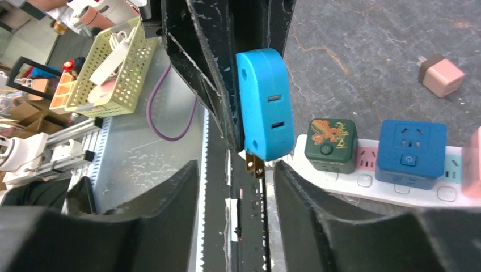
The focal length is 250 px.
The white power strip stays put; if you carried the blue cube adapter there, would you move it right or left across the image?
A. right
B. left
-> A. right
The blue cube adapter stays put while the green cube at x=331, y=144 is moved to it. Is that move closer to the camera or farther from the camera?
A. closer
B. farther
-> A. closer
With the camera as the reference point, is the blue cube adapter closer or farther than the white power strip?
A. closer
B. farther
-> A. closer
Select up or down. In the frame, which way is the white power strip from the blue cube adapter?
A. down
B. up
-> A. down
